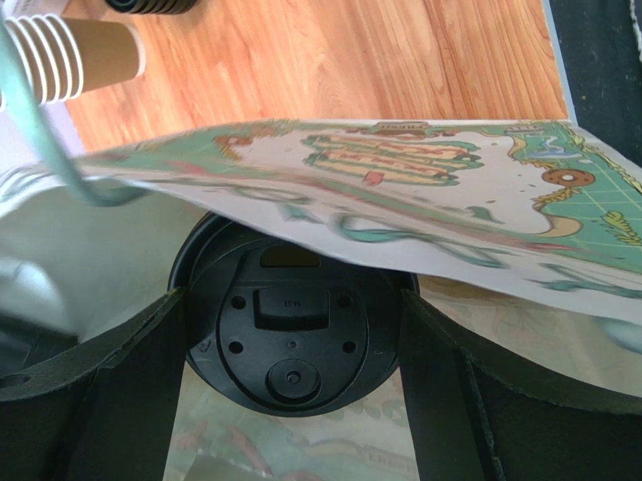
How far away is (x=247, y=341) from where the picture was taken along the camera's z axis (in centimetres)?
13.5

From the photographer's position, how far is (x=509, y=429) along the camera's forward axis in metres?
0.07

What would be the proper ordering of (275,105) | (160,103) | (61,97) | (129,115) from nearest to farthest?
(275,105), (61,97), (160,103), (129,115)

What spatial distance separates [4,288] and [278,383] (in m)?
0.08

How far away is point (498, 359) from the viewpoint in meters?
0.09

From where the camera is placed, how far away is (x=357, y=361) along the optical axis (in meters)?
0.14

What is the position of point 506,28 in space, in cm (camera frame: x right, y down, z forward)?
(11.8, -13.6, 28.4)

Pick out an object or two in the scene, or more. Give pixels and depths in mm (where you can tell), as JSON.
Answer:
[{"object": "printed paper bag", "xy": [466, 201]}, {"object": "takeout coffee", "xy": [295, 341], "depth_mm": 135}]

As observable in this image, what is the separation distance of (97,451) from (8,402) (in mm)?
28

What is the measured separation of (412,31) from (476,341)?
285mm

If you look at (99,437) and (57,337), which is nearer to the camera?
(99,437)

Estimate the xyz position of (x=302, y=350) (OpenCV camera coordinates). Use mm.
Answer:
(-6, 35, 136)

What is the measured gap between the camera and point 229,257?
128 mm

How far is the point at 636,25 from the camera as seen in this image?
246 millimetres

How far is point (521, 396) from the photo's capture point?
0.07m

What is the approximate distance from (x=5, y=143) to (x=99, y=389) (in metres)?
0.75

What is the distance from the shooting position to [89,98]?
0.65m

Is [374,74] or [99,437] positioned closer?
[99,437]
